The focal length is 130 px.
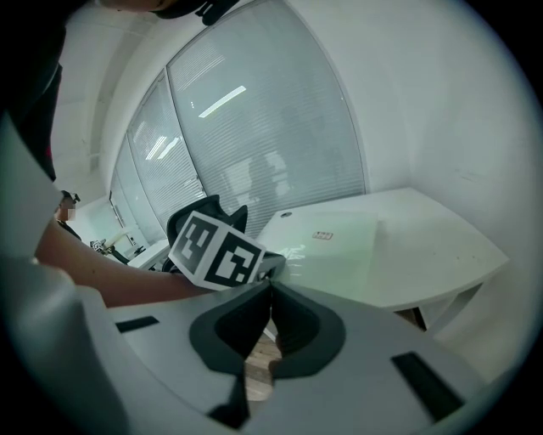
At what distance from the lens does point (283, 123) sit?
0.605 meters

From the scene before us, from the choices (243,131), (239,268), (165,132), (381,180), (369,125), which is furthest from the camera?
(165,132)

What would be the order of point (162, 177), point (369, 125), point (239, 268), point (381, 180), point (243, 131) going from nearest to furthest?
point (239, 268) → point (369, 125) → point (381, 180) → point (243, 131) → point (162, 177)

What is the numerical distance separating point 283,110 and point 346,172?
48.1 cm

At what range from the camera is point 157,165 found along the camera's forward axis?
3.205 feet

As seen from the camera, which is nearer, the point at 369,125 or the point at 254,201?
the point at 369,125

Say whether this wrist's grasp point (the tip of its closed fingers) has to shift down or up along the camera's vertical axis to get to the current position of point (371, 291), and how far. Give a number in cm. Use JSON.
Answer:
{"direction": "down", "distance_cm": 8.9}

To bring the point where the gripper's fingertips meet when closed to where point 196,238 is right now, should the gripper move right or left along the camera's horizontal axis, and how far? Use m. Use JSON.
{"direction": "left", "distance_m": 0.071}

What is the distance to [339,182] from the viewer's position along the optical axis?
2.167ft

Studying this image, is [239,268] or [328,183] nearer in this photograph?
[239,268]

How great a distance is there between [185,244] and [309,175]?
0.702 meters

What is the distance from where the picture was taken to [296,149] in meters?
0.651

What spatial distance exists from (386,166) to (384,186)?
0.113m

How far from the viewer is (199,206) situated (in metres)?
0.487

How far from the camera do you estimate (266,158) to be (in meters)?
0.716

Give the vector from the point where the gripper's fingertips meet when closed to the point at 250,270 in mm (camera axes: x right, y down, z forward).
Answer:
(-20, 11, 41)

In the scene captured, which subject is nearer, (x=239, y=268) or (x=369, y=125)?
(x=239, y=268)

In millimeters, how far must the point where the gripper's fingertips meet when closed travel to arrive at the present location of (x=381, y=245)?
344

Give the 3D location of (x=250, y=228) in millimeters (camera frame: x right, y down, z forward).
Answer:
(-170, 85, 977)

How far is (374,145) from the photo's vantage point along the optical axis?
50.9 centimetres

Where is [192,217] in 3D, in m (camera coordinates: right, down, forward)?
(-0.093, 0.000, 0.134)

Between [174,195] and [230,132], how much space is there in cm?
85.3

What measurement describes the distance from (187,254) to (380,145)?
0.857 metres

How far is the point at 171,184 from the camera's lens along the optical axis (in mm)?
1019

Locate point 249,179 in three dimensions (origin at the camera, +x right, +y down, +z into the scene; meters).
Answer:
(-0.154, -0.248, 0.805)

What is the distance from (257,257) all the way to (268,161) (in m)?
0.684

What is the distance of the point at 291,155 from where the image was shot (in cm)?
67.4
